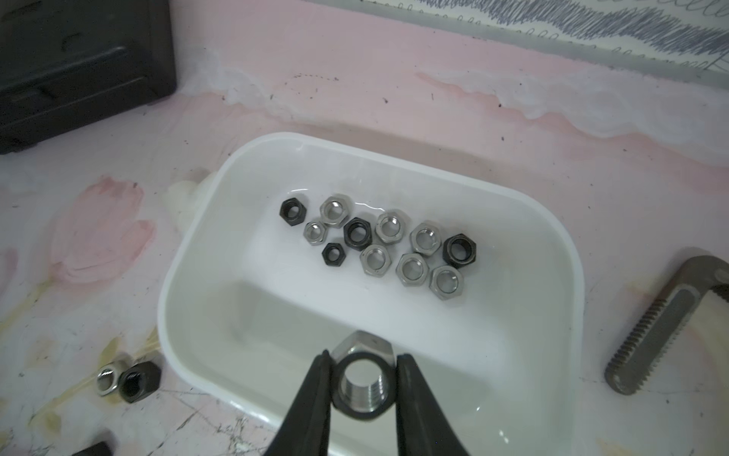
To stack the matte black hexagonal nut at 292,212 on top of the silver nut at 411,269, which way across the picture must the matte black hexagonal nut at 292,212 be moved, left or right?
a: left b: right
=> b
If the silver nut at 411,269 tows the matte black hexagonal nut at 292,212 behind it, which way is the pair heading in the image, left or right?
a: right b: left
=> a
